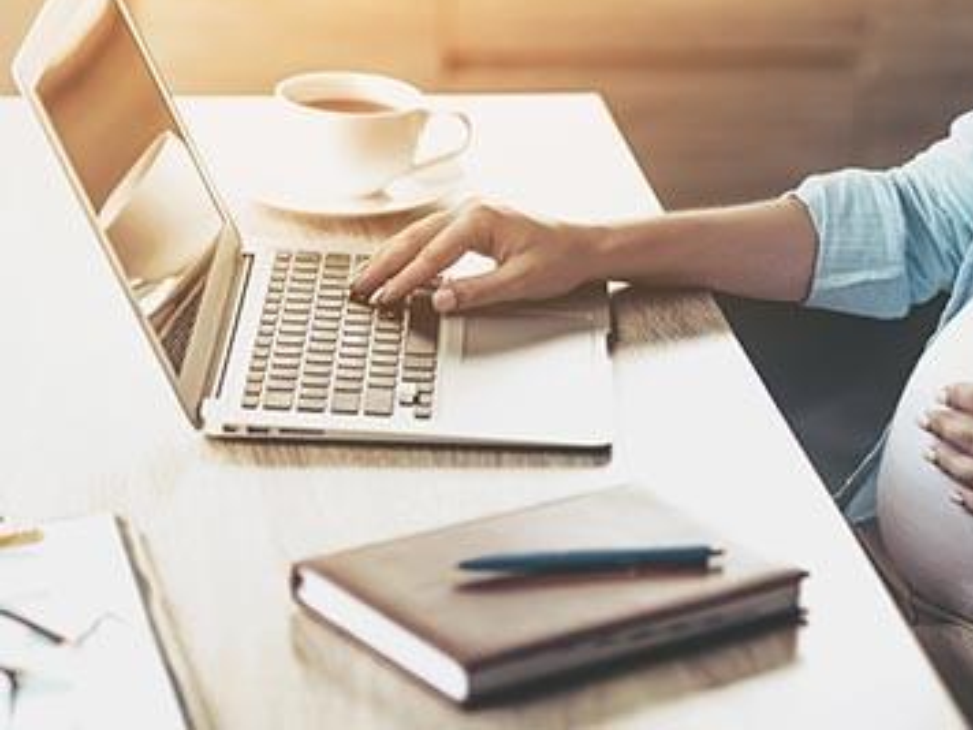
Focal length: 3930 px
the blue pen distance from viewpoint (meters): 2.0
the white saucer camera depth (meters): 2.6
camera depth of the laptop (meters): 2.4
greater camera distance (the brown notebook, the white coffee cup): white coffee cup
